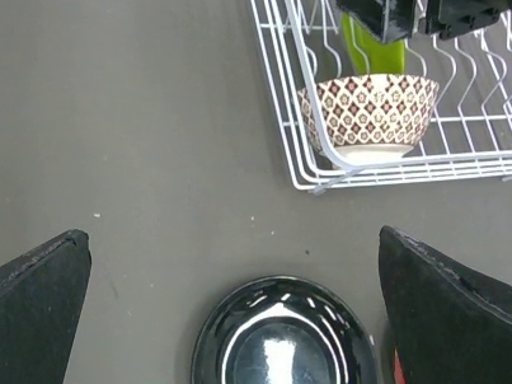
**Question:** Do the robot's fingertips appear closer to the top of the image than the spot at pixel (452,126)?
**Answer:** no

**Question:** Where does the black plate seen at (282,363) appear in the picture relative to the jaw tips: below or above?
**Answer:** below

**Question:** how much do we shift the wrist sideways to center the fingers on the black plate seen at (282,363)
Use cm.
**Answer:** 4.0 centimeters to the right

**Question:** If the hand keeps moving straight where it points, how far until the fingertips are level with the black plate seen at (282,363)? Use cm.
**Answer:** 5.5 centimeters

